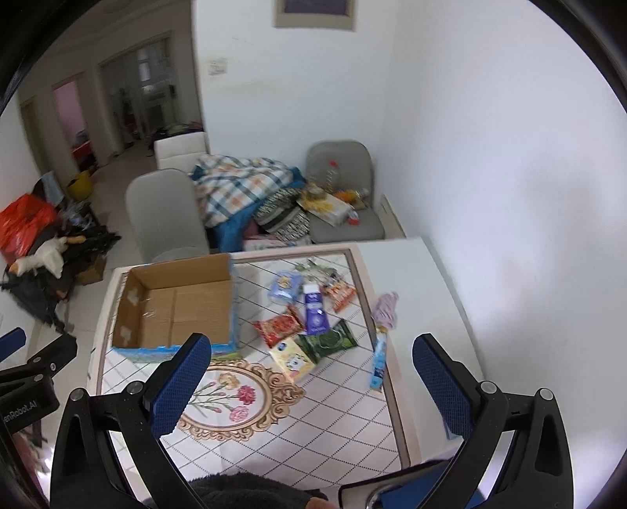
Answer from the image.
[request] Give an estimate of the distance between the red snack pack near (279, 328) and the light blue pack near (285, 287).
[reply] Close to 123 millimeters.
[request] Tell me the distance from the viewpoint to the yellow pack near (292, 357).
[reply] Maybe 503 millimeters.
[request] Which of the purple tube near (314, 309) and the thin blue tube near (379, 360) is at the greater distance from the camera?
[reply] The purple tube.
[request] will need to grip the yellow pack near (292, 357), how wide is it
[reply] Probably around 67 millimeters.
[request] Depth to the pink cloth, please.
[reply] About 635 millimeters from the camera.
